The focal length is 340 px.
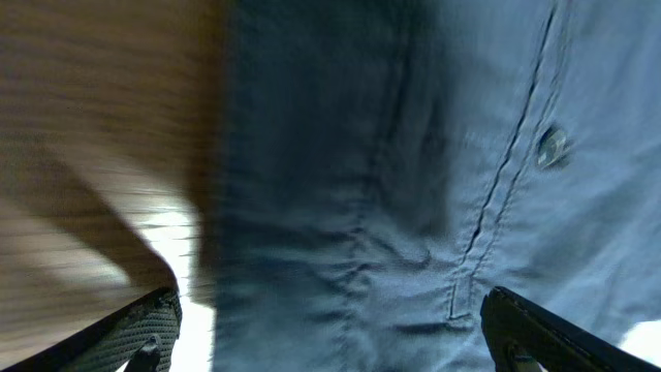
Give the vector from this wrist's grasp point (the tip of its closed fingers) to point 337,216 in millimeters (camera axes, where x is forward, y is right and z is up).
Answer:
(12, 2, 24)

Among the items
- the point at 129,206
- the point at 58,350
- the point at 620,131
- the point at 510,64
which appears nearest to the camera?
the point at 58,350

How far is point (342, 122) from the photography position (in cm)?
9.7

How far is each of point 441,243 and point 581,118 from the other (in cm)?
8.1

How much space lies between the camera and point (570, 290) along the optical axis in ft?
0.593

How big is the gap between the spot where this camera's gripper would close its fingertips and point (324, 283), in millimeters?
18

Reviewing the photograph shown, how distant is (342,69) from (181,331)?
0.090m

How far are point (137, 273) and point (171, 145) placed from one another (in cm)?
3.7

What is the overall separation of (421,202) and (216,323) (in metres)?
0.079

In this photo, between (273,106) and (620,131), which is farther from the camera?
(620,131)

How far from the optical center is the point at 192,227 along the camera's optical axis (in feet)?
0.302

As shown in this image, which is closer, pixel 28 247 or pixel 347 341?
pixel 28 247

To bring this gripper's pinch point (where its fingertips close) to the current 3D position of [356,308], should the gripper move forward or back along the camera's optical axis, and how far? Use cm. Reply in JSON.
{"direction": "forward", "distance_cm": 2.7}

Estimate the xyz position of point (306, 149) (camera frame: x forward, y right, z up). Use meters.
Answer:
(0.096, -0.008, 0.011)

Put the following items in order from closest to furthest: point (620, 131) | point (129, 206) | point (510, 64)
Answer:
1. point (129, 206)
2. point (510, 64)
3. point (620, 131)

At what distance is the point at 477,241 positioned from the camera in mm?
133

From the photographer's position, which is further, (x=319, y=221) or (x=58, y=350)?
(x=319, y=221)

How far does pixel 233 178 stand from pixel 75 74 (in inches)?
1.62

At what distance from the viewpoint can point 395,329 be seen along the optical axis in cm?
13.4

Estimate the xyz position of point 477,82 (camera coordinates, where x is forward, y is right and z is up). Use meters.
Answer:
(0.109, 0.047, 0.034)

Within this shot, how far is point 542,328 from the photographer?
7.2 cm

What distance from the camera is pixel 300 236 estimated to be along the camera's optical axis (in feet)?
0.341

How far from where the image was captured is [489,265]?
0.143 metres

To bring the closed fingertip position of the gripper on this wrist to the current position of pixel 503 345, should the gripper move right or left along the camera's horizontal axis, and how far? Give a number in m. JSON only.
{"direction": "right", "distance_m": 0.045}

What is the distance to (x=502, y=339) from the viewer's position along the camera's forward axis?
0.282 ft

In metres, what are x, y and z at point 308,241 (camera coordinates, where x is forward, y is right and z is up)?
(0.106, -0.008, -0.017)

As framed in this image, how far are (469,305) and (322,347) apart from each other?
6.8 cm
